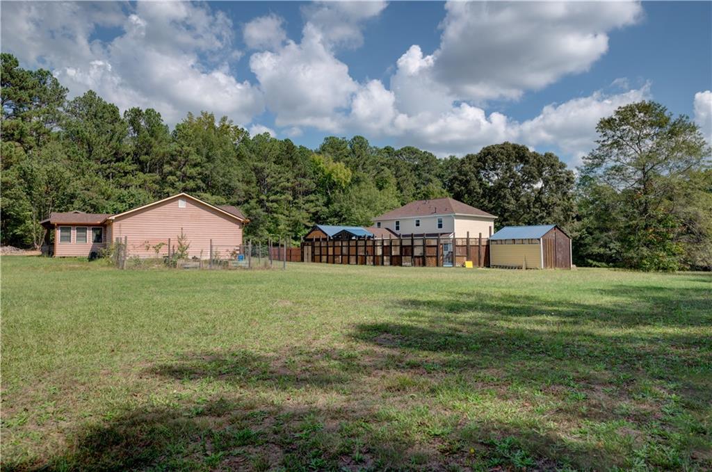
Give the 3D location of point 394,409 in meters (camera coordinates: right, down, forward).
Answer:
(0.34, 1.51, 3.78)

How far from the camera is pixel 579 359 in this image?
5438mm

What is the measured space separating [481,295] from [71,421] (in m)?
10.3

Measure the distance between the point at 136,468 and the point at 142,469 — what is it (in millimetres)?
49

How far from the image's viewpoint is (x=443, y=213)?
40.2 m

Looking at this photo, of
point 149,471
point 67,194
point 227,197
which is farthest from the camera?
point 227,197

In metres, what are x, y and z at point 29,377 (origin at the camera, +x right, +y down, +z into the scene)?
(-3.47, 1.50, 4.62)

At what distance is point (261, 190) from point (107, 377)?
47.7 metres

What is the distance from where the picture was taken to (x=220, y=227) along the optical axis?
2936 centimetres

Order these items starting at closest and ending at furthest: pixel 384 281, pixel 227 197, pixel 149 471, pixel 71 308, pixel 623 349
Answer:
pixel 149 471
pixel 623 349
pixel 71 308
pixel 384 281
pixel 227 197

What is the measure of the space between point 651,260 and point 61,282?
33.3m

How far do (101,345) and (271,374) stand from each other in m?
2.77

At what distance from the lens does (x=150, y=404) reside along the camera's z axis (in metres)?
3.92

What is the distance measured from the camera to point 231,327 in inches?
289

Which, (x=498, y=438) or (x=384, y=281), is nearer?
(x=498, y=438)

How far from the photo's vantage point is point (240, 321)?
25.8ft

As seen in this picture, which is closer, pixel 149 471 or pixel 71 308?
pixel 149 471

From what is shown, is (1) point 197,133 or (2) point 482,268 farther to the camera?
(1) point 197,133

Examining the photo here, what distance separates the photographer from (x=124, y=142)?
49031mm

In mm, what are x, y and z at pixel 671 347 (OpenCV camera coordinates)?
(4424, 1570, 6098)

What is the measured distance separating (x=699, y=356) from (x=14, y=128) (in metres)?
51.9

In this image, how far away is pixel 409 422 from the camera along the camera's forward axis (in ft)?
11.5

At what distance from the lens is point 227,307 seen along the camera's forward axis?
937 centimetres
